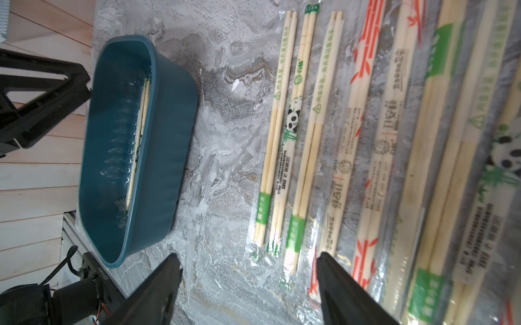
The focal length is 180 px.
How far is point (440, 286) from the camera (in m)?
0.106
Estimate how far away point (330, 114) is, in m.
0.142
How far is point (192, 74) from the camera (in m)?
0.238
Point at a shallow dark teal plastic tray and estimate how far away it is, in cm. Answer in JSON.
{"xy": [122, 69], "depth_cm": 26.0}
